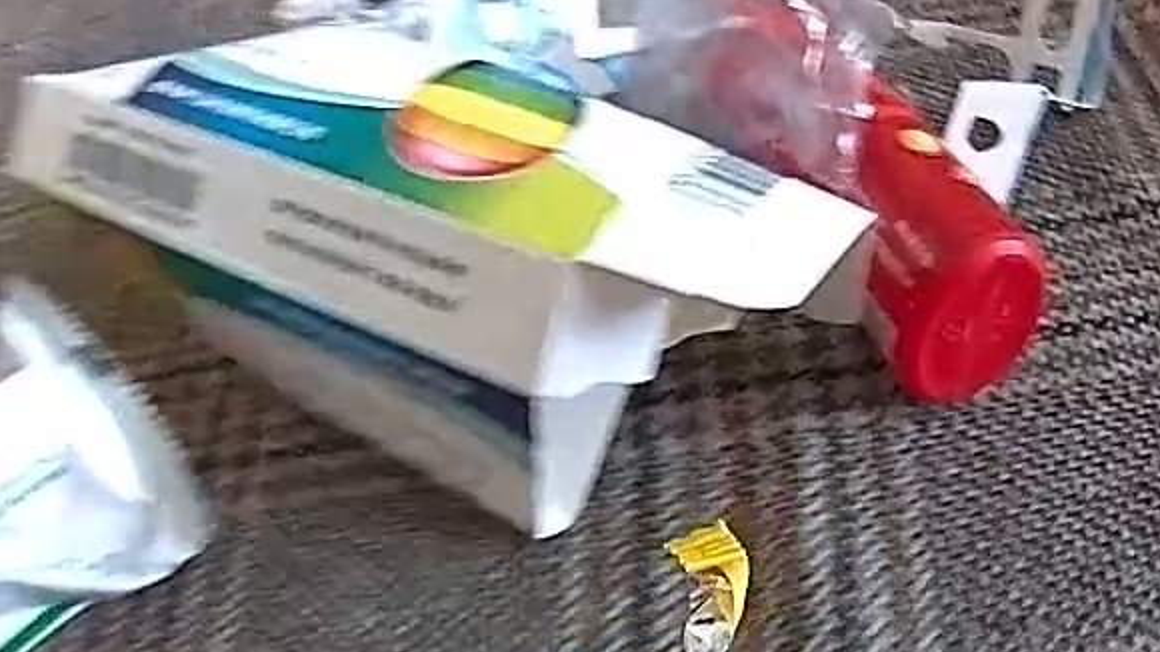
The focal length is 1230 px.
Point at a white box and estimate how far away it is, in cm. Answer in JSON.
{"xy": [447, 251], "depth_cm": 18.8}
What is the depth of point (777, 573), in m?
0.20
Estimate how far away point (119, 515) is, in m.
0.21
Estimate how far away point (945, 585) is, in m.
0.19
